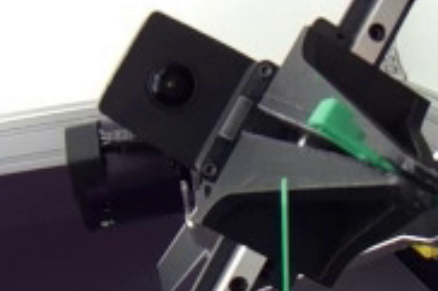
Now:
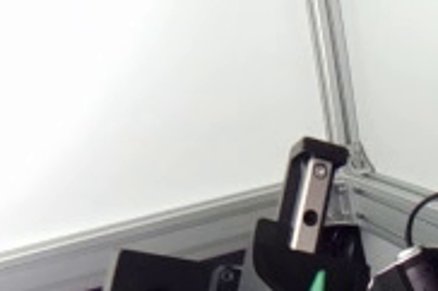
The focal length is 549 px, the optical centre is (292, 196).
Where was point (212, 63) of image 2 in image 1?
out of view
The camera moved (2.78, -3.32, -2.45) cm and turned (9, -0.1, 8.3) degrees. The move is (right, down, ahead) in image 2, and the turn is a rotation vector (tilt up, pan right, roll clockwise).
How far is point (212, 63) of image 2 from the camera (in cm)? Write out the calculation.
Match in image 1: out of view, so can't triangulate
Depth ≈ 79.1 cm
